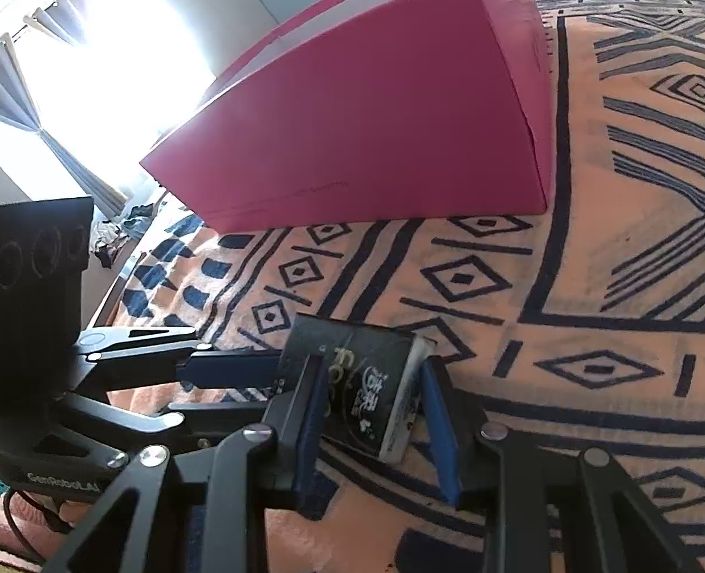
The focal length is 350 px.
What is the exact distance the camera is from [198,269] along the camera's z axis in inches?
11.75

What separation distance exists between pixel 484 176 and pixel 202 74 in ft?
8.986

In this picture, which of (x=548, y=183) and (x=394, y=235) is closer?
(x=548, y=183)

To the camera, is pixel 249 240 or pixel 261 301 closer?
pixel 261 301

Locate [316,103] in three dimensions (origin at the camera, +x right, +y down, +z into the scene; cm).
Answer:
(-1.6, -7.6, 13.1)

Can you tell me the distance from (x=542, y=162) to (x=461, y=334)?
8.0 centimetres

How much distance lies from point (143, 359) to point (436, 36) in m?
0.183

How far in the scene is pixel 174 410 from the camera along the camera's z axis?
111mm

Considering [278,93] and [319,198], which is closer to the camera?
[278,93]

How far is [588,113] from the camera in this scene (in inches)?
5.81

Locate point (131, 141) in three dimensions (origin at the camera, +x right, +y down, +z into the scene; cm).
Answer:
(-157.2, -99.7, 195.6)

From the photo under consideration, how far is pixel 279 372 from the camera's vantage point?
0.151 m

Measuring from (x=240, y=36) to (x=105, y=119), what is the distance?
1200 millimetres

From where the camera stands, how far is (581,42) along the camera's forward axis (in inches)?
7.16

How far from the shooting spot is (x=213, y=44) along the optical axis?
202.1cm

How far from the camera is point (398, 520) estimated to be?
0.103 m

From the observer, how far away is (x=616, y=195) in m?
0.118

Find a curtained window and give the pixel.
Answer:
[16, 92]
